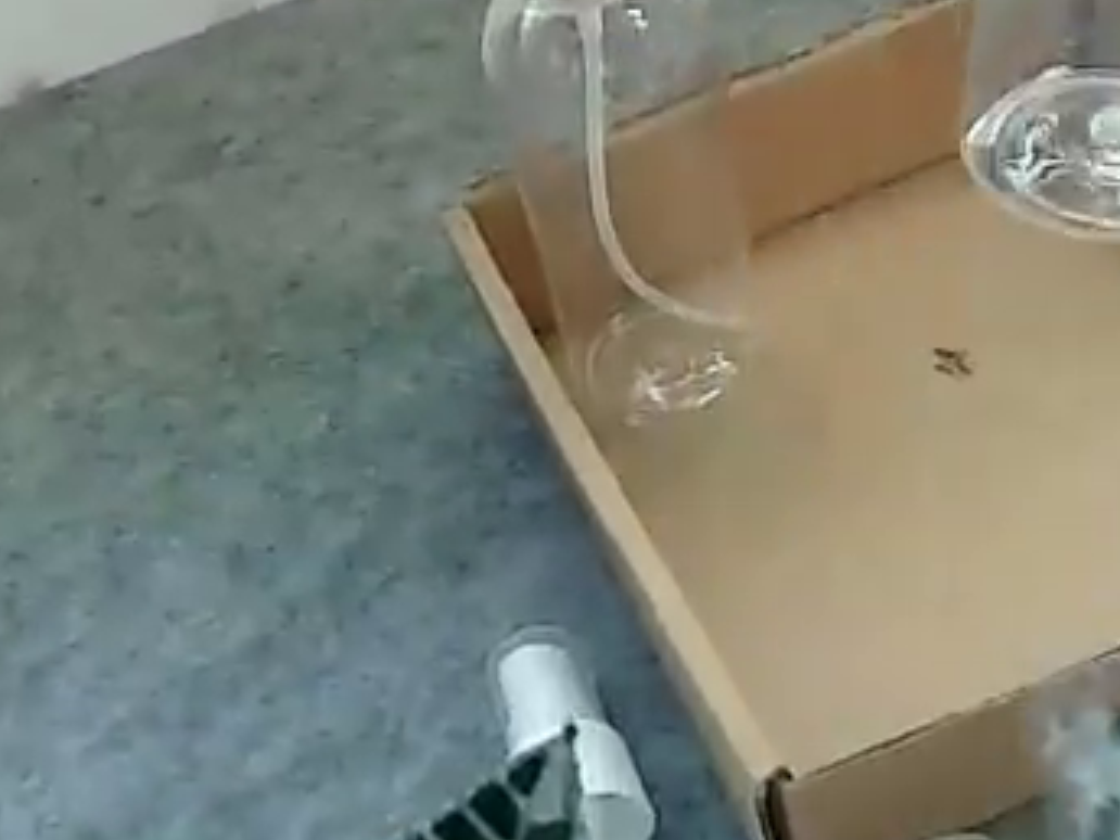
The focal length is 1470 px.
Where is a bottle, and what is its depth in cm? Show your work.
Position in the image: (603, 70)
Edge pixels: (505, 116), (720, 62)
Apparent size = √((720 - 505)² + (116 - 62)²) = 222 px
Physical size ≈ 3.8 cm
Depth = focal length × physical size / apparent size = 1470 × 3.8 / 222 = 25.2 cm
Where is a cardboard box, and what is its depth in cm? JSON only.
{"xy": [1017, 457], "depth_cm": 28.4}
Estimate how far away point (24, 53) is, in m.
0.425
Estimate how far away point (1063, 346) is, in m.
0.298
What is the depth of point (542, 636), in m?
0.281
